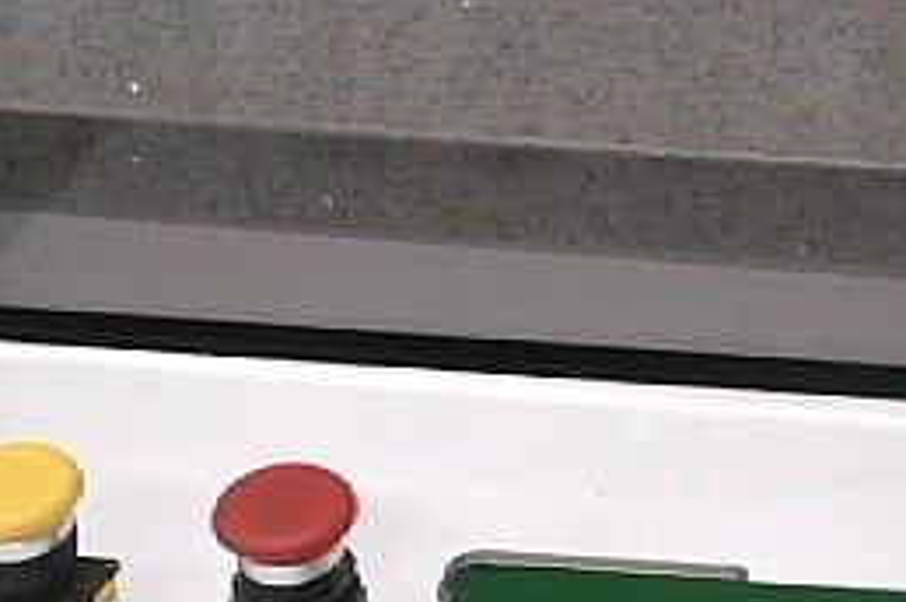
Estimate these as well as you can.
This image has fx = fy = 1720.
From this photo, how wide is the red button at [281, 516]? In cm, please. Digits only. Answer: 3.7
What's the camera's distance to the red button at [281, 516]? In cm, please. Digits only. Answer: 46.5
